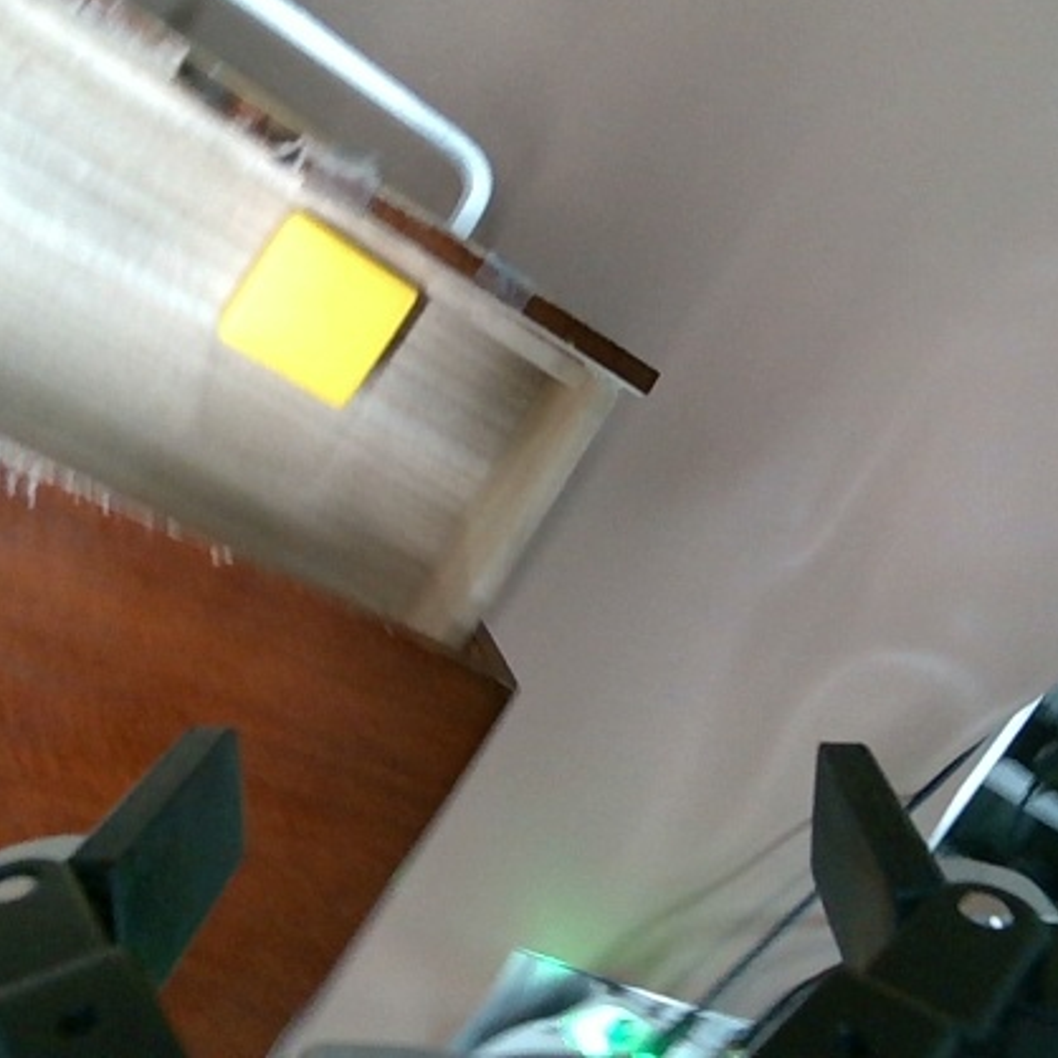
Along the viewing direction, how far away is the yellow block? From where the picture was taken, the yellow block is about 33.2 centimeters away.
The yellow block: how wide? A grasp on the yellow block requires a jaw opening of about 5.1 centimeters.
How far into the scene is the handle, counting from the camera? The camera is separated from the handle by 48.8 centimeters.
